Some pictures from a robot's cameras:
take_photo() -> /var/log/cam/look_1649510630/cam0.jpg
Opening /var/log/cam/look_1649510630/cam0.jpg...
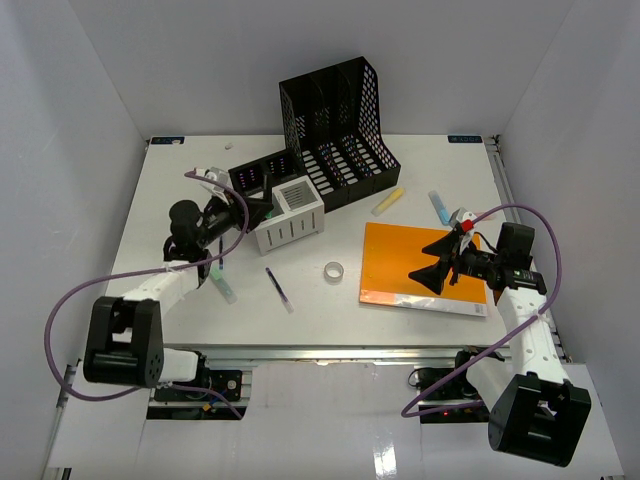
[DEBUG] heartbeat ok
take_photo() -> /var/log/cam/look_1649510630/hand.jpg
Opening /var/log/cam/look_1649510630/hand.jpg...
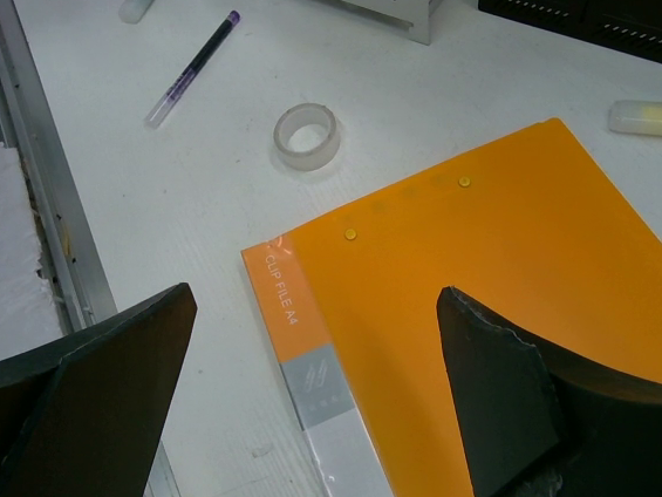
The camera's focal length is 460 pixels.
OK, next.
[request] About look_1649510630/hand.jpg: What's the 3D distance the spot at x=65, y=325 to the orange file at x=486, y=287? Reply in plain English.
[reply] My estimate is 30.7 cm.
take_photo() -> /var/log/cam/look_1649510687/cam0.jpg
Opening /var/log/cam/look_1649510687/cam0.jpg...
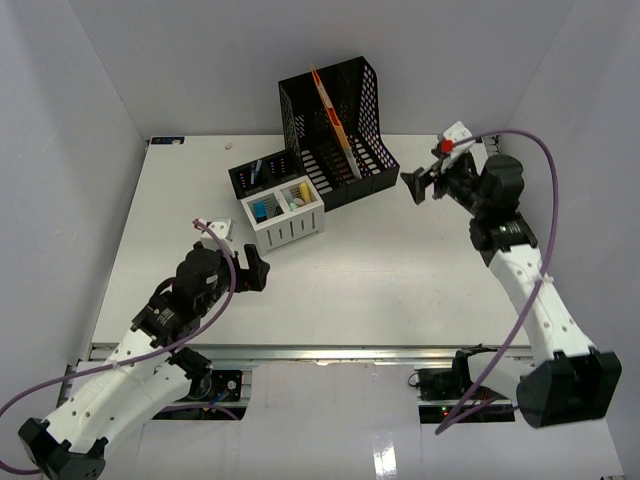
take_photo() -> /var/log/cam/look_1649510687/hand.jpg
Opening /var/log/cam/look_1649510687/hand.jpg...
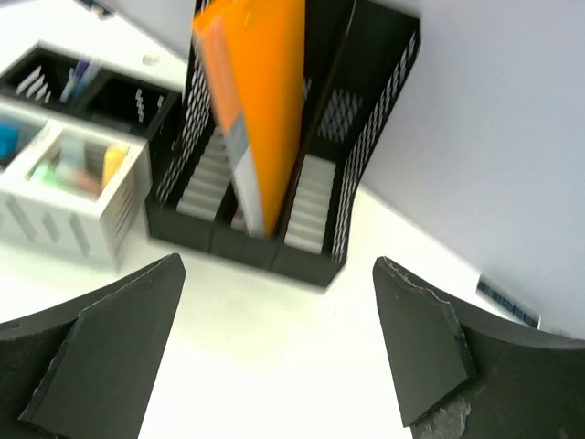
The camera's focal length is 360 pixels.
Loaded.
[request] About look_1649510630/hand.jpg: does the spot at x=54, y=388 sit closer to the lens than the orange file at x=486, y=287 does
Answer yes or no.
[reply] Yes
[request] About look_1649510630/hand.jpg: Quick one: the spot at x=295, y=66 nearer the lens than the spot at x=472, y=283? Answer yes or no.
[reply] No
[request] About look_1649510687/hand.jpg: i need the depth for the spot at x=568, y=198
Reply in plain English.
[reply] The spot at x=568, y=198 sits about 47.2 cm away.
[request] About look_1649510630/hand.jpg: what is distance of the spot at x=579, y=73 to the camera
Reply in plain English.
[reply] Around 34.5 cm.
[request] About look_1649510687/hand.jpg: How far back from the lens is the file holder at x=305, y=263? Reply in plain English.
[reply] The depth is 43.7 cm.
